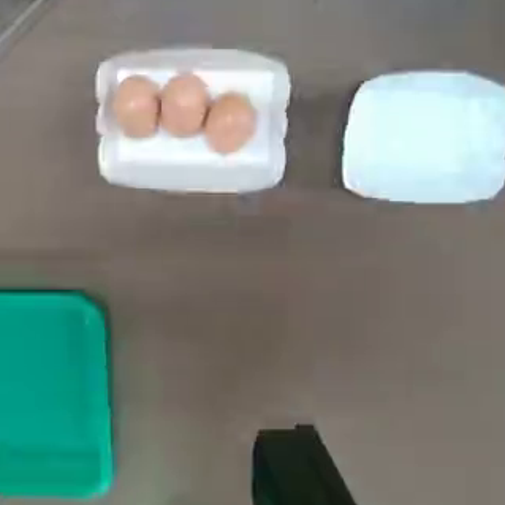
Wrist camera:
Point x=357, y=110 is 2.1 cm above the table.
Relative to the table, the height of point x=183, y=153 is 2.1 cm.
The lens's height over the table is 58.0 cm.
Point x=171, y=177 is 2.5 cm above the table.
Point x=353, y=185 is 2.7 cm above the table.
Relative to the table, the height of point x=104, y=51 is 0.0 cm.
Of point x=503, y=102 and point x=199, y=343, point x=199, y=343 is lower.
